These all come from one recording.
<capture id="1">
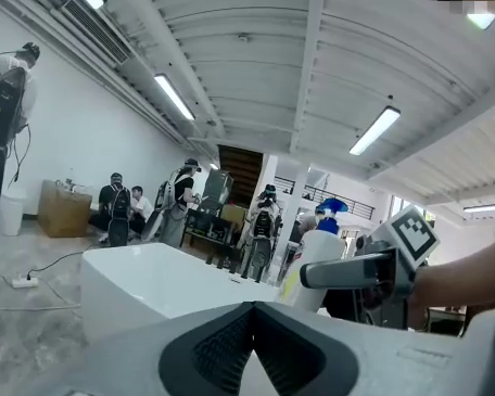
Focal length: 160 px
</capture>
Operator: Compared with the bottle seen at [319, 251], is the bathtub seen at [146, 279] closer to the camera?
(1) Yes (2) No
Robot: 2
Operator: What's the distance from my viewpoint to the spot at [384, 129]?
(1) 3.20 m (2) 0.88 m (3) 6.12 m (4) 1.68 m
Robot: 4
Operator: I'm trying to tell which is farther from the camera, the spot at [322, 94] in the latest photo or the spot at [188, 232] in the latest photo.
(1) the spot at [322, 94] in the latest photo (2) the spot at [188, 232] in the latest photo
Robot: 2
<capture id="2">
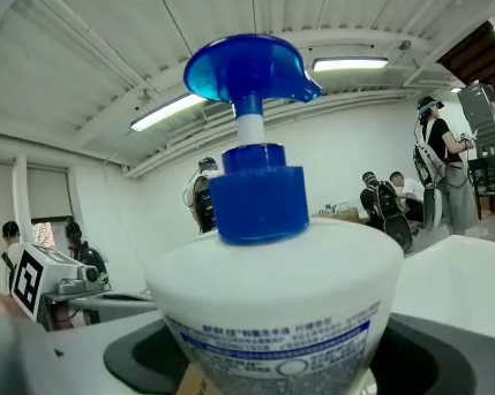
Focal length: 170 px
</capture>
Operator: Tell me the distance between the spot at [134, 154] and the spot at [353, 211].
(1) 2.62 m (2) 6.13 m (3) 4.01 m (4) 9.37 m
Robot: 3
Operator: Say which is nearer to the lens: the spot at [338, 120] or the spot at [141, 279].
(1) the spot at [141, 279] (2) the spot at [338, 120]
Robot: 1
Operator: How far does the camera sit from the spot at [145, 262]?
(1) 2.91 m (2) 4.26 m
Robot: 1
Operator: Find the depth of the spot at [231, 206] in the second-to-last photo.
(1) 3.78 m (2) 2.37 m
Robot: 1
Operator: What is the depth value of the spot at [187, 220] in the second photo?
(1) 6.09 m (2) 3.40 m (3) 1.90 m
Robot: 2
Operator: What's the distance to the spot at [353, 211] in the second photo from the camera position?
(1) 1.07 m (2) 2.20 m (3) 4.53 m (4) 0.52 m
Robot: 2
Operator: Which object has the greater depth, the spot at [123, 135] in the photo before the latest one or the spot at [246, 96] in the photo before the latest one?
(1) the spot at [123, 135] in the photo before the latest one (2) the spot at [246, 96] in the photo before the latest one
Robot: 1
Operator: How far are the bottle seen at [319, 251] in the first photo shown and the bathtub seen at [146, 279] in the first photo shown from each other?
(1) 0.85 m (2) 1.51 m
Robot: 1
